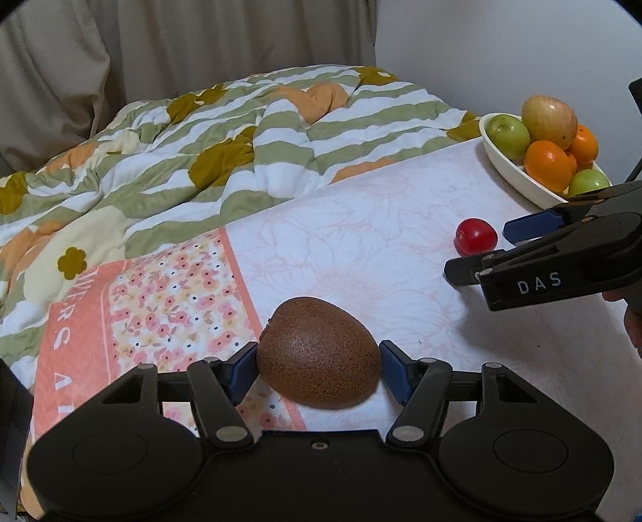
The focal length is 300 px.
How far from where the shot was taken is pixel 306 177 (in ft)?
1.734

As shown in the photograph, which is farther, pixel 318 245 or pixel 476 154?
pixel 476 154

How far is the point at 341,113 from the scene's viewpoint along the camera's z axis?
2.372 feet

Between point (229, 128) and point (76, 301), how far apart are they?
2.049 ft

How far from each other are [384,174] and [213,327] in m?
0.203

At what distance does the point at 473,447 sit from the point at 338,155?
2.077ft

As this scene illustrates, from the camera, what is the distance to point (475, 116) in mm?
624

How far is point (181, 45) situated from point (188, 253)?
3.854 feet

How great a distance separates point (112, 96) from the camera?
0.787 metres

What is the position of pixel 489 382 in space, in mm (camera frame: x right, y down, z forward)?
(54, 33, 81)

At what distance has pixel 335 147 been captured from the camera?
2.086 feet

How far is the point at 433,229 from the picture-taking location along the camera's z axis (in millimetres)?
224

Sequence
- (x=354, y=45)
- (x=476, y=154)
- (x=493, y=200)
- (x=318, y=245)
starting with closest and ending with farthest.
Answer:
1. (x=318, y=245)
2. (x=493, y=200)
3. (x=476, y=154)
4. (x=354, y=45)

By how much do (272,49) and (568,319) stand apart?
1.395 m

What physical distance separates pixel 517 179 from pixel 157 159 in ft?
2.319

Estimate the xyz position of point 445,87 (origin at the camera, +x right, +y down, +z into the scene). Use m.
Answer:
(0.463, -0.713, 0.871)

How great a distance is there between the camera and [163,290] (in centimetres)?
19.9

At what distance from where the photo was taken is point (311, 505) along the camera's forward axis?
4.2cm

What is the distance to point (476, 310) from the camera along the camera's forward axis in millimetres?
183

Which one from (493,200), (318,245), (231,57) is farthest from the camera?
(231,57)

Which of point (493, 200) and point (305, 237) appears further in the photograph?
point (493, 200)

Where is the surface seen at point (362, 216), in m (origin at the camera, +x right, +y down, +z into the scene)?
(0.033, -0.050, 0.233)

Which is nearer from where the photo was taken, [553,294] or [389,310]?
[553,294]
